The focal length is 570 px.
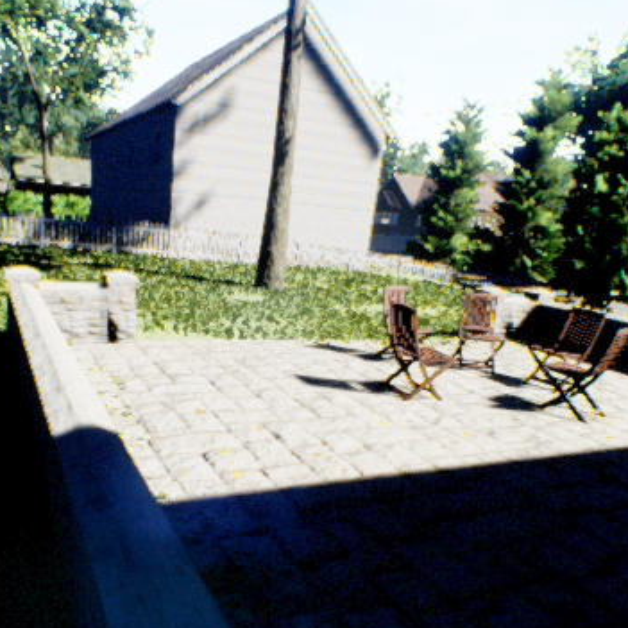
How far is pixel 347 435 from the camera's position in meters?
5.70

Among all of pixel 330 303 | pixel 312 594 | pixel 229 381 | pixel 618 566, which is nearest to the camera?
pixel 312 594

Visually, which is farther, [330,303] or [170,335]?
[330,303]

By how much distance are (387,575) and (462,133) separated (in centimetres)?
3646

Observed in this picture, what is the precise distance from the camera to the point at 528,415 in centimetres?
720

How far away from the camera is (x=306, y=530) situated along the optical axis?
378 cm

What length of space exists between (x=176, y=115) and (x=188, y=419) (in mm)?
20834

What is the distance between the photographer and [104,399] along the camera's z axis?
18.9 feet

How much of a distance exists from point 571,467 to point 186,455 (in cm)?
364

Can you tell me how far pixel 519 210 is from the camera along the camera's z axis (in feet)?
108

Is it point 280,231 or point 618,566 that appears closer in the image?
point 618,566

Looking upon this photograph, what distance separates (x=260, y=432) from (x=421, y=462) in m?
1.52

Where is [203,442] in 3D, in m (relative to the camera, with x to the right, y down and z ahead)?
(-1.01, 1.18, 5.01)

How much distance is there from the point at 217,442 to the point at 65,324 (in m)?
3.98

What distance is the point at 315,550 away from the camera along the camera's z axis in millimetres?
3553

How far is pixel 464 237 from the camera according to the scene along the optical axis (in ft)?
122

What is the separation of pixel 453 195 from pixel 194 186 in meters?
19.3

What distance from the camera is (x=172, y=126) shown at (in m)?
24.2

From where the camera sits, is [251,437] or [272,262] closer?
[251,437]

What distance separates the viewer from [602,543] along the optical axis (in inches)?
167

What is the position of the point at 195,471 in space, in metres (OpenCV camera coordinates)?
(-0.95, 1.27, 4.41)

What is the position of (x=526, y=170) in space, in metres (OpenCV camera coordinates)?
(11.00, -7.28, 33.70)

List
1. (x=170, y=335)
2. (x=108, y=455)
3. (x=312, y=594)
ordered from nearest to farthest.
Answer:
1. (x=108, y=455)
2. (x=312, y=594)
3. (x=170, y=335)
